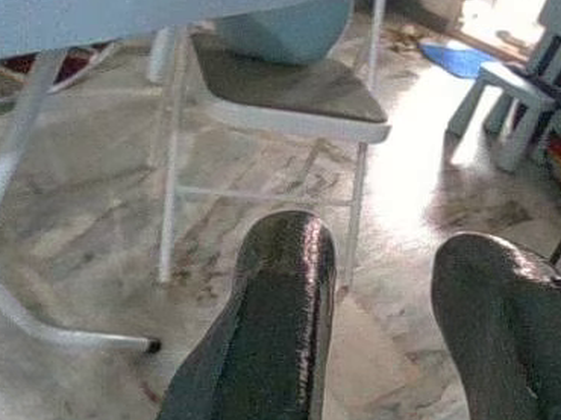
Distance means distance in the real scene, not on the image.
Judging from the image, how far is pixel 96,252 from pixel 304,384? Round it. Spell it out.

one hundred thirty centimetres

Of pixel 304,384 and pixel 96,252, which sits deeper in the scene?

pixel 96,252

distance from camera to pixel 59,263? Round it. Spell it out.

one hundred twenty-six centimetres

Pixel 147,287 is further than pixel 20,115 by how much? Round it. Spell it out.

fifty-seven centimetres

